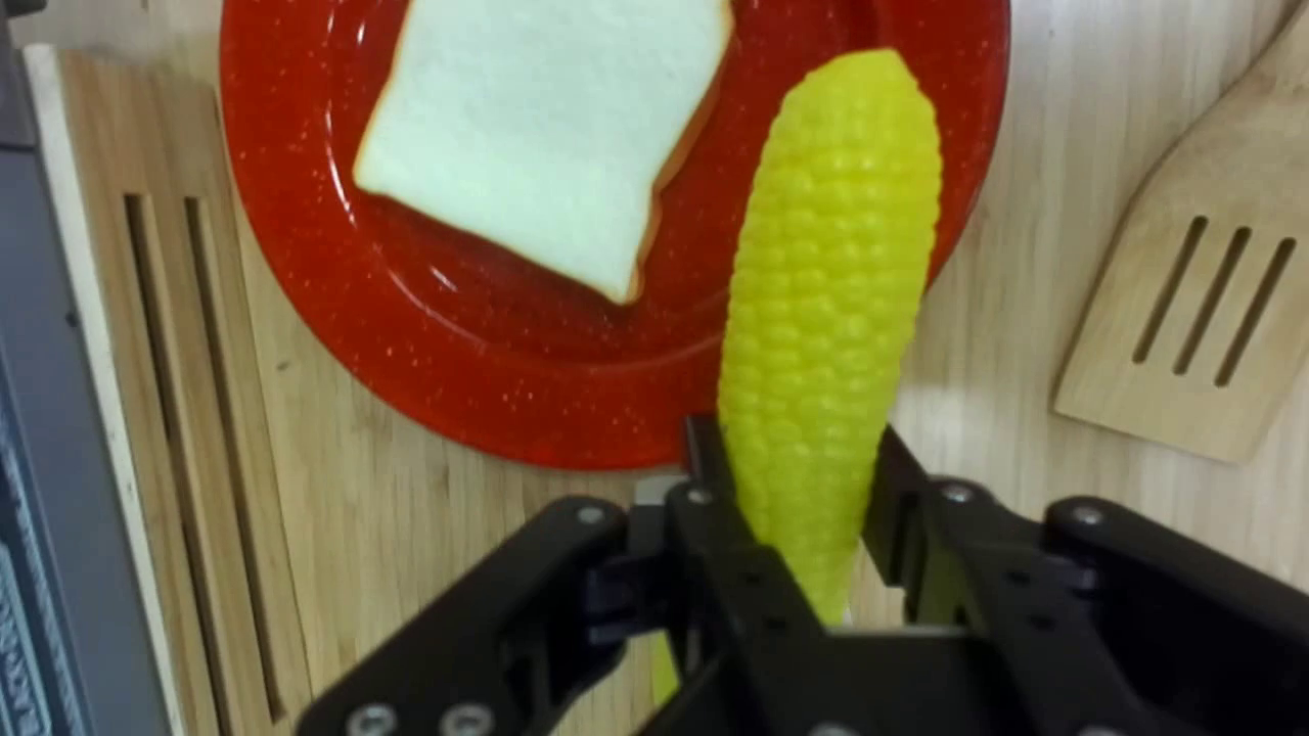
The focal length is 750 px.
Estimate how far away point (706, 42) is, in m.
0.225
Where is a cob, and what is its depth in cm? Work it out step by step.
Position in the image: (832, 234)
Edge pixels: (729, 305), (905, 347)
Apparent span = √((905 − 729)² + (347 − 305)²) = 181 px
Actual span ≈ 3.4 cm
Distance from the camera = focal length × actual span / apparent span = 750 × 3.4 / 181 = 14.1 cm
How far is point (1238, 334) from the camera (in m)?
0.216
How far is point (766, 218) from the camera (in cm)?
13.6
